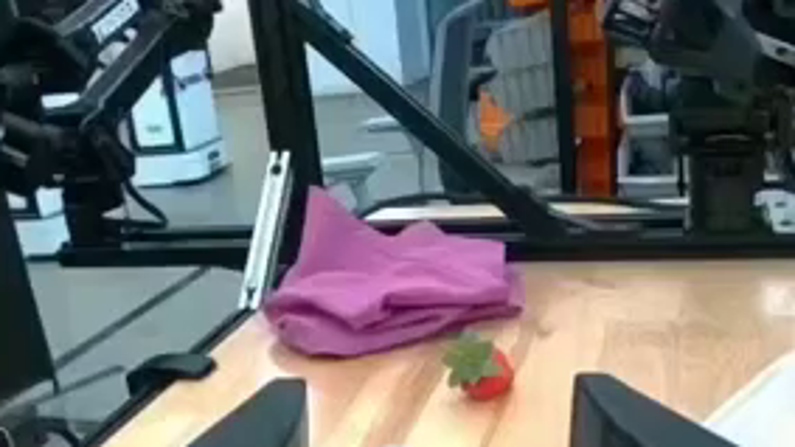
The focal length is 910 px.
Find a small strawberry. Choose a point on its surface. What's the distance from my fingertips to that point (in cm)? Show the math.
Where the fingertips would meet: at (438, 413), depth ≈ 10.9 cm
Small strawberry: at (478, 369), depth ≈ 53.7 cm
Ahead = object depth − fingertip depth = 53.7 − 10.9 = 42.8 cm
Right of the fingertips ≈ 6.5 cm
Down from the fingertips ≈ 4.7 cm
Straight-line distance = √(ahead² + right² + down²) = √(42.8² + 6.5² + 4.7²) = 43.5 cm
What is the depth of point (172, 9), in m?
1.012
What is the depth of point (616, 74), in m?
2.717
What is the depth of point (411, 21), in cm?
510.6
